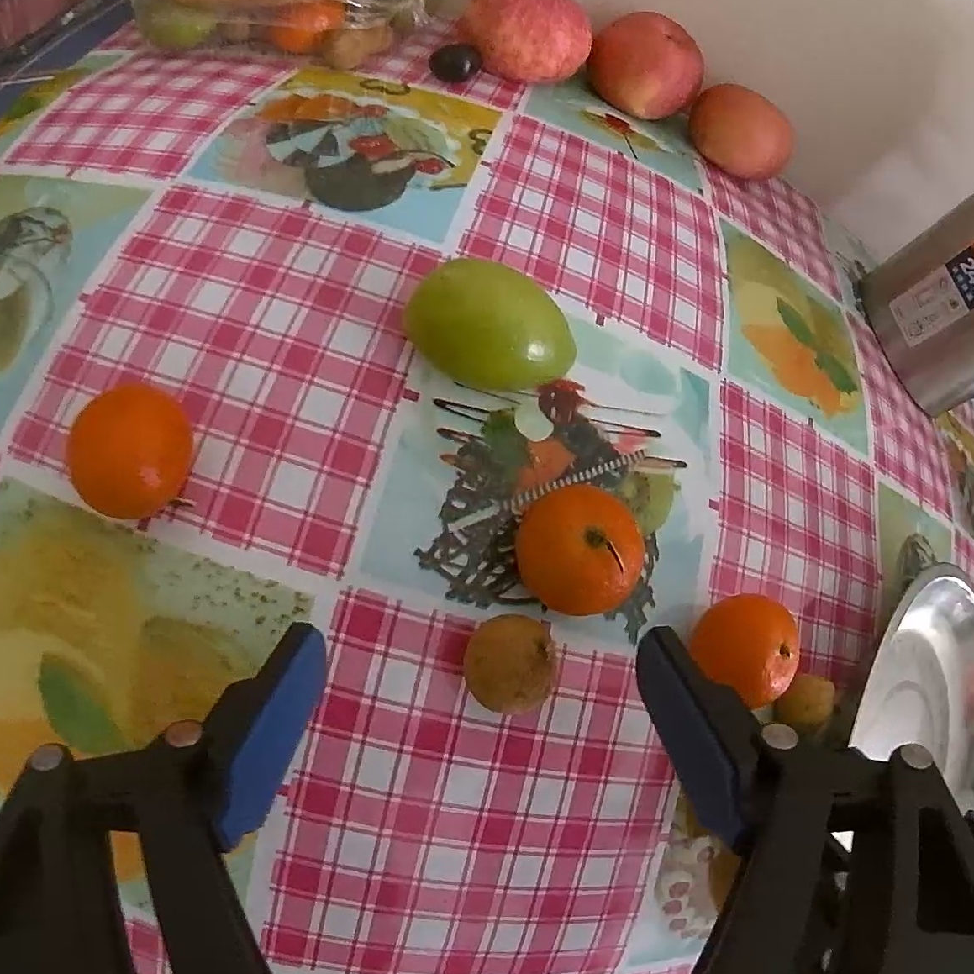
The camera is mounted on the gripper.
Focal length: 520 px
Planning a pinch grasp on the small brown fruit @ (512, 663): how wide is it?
2.5 cm
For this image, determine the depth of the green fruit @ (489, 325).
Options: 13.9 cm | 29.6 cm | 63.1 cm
13.9 cm
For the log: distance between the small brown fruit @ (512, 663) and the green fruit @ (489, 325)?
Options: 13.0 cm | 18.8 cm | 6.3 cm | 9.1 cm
9.1 cm
